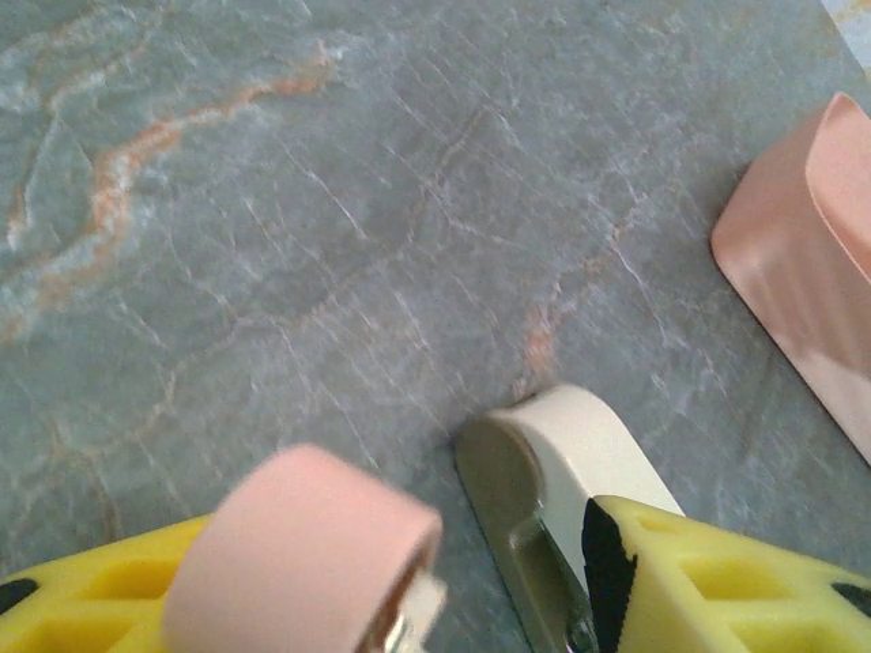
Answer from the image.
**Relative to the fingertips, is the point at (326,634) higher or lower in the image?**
Lower.

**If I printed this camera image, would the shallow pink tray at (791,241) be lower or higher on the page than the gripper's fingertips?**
Higher.

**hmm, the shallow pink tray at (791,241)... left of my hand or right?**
Right.

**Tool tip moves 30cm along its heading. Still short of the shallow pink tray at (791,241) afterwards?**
No.

